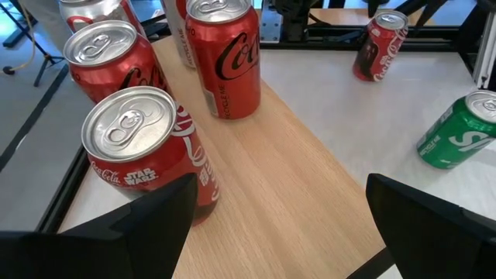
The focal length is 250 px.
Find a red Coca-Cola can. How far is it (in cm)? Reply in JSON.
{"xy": [227, 58], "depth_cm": 21.3}
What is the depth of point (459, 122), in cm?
32.9
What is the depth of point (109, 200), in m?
0.405
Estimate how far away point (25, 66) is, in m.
1.943
